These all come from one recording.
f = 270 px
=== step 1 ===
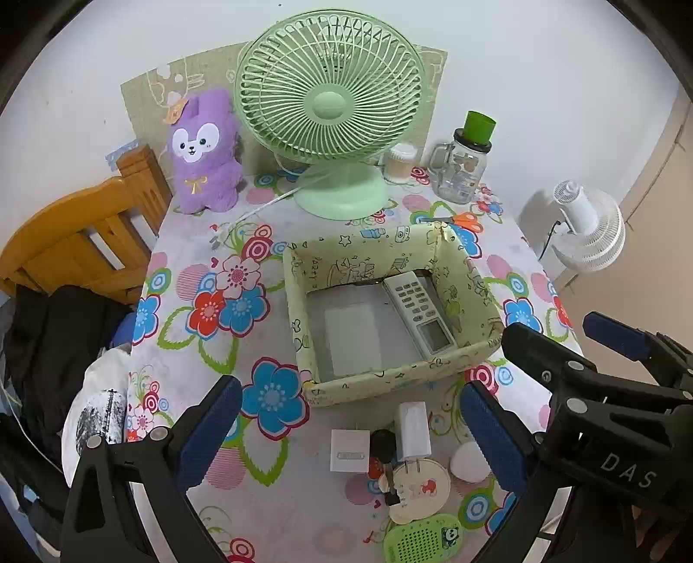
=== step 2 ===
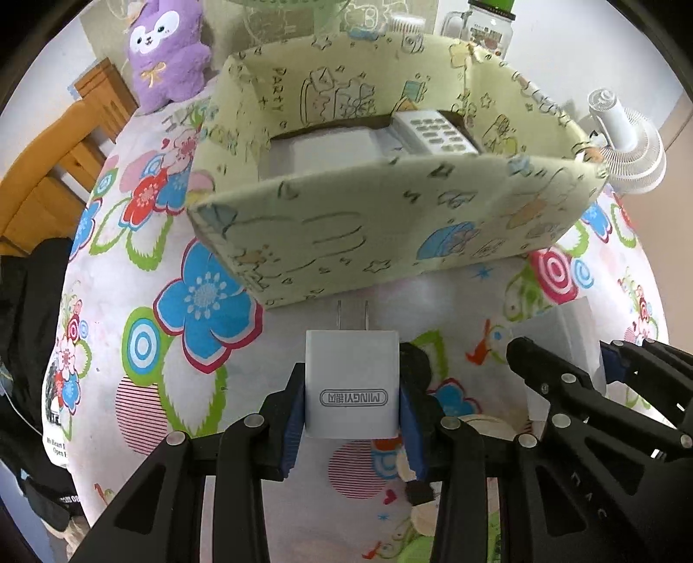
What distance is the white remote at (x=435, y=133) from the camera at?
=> Roughly 16.3 centimeters
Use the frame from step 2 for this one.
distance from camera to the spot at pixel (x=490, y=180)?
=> Roughly 7.3 centimeters
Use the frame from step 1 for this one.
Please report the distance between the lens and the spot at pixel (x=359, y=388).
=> Roughly 21.4 centimeters
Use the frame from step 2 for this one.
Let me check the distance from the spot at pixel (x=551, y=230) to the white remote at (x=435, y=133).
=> Roughly 11.0 centimeters
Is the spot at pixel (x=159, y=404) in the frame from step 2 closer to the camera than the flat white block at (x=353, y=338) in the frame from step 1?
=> Yes
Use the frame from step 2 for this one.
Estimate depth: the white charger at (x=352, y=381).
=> Roughly 10.1 centimeters
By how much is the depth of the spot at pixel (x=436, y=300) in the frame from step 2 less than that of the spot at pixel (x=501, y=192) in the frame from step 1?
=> 48.8 centimeters
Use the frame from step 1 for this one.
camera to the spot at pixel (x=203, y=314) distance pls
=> Roughly 32.2 centimeters
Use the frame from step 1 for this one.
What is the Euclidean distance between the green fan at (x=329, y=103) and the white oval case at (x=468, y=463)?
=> Roughly 41.0 centimeters
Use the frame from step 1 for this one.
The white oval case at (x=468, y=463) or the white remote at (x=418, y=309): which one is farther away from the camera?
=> The white remote
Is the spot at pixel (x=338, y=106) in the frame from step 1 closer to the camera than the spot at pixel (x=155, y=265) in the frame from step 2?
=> No
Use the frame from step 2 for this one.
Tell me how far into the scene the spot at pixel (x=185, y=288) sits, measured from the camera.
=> Roughly 15.9 centimeters
